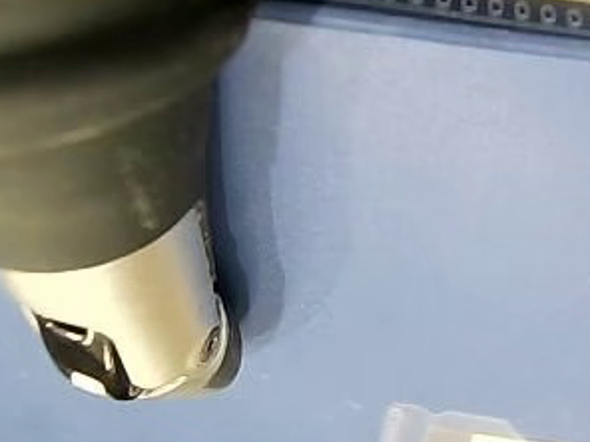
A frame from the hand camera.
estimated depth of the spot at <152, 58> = 2.5 in
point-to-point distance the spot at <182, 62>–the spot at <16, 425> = 4.9 in
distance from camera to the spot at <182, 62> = 2.7 in
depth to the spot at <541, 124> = 3.4 in
